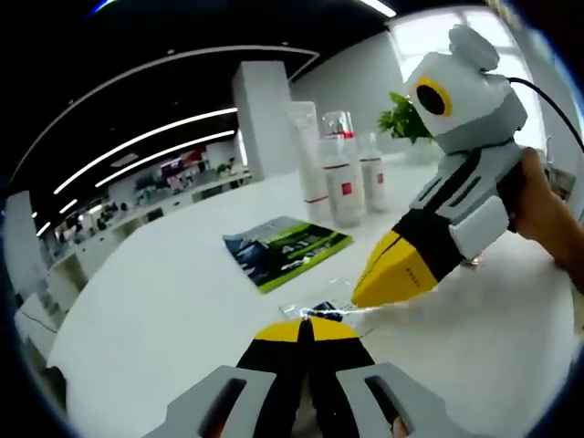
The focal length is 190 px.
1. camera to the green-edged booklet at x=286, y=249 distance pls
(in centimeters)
22.4 cm
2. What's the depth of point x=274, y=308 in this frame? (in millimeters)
141 mm
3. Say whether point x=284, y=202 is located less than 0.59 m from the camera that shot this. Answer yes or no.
yes
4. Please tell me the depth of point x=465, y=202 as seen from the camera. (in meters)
0.064 m
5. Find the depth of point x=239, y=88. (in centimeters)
231.7 cm
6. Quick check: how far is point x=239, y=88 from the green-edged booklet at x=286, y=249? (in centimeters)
322.7 cm
